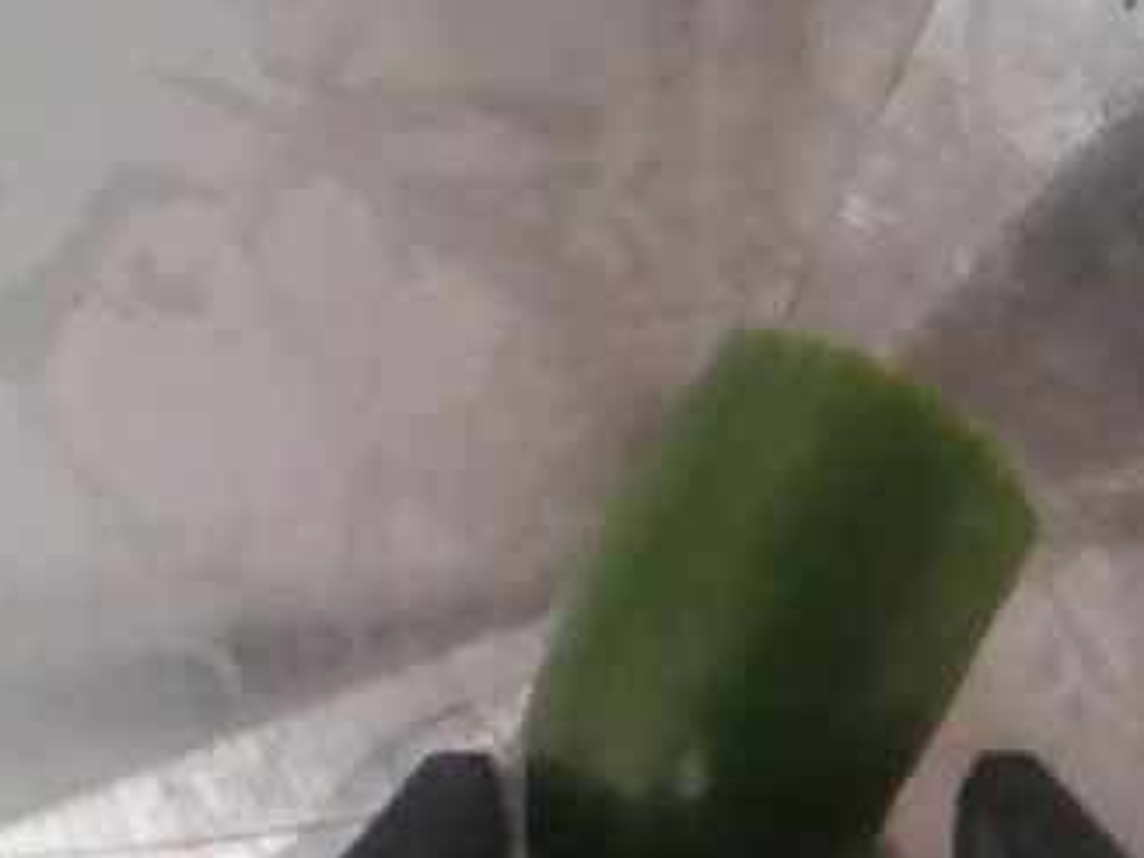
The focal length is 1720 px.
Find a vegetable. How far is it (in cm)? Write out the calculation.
Position in the image: (771, 642)
Opposite edges: (590, 572), (919, 759)
Span in pixels = sqrt((919 - 590)**2 + (759 - 572)**2) = 378 px
True span ~ 2.7 cm
Depth = focal length * true span / span in pixels = 1720 * 2.7 / 378 = 12.3 cm
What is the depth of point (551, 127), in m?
0.15
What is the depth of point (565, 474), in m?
0.14
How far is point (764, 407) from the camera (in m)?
0.12
